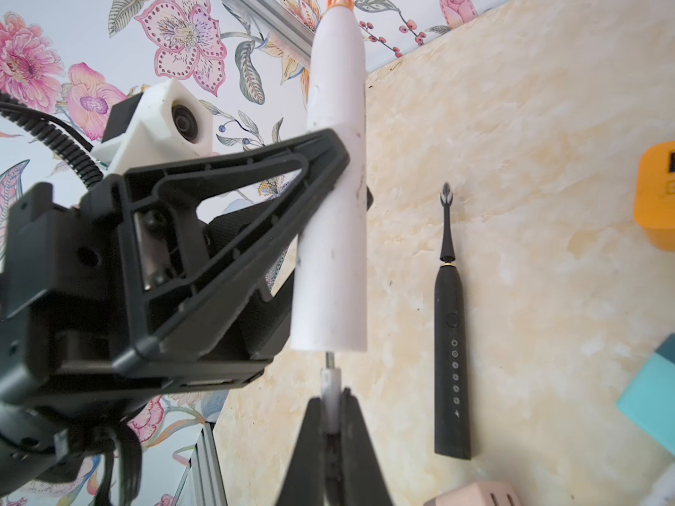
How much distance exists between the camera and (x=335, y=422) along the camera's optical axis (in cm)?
8.5

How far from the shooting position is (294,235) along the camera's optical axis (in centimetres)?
9.5

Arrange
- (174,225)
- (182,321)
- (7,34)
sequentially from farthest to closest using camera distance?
(7,34)
(174,225)
(182,321)

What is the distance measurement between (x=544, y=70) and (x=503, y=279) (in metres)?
0.182

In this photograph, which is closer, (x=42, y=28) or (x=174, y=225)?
(x=174, y=225)

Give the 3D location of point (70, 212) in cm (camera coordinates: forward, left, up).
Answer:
(9.1, 7.9, 1.1)

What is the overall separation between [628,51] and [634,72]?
2.0 cm

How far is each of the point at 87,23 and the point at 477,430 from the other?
70.1 cm

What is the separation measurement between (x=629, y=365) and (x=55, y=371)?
252 mm

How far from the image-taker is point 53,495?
0.536m

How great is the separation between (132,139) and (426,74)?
0.401 m

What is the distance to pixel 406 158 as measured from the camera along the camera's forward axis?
1.313ft

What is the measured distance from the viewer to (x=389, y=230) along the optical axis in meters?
0.381

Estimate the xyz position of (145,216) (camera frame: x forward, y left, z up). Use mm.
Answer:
(97, 60, 11)

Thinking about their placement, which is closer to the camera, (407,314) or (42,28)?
(407,314)

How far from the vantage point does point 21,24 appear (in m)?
0.433

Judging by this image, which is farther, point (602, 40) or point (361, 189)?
point (602, 40)

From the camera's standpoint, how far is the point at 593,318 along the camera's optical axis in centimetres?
19.8

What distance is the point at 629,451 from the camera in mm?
170

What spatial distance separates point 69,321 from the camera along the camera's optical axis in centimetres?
8.3

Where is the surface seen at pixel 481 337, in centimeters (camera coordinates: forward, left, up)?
(25.0, -11.1, -6.1)

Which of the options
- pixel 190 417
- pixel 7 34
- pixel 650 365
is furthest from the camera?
pixel 190 417

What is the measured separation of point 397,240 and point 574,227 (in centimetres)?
17.3
